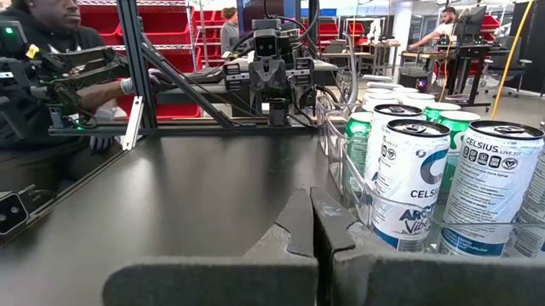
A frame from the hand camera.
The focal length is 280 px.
I need to know whether the can @ (502,144) is less than 10 centimeters from the hand's fingertips. -> no
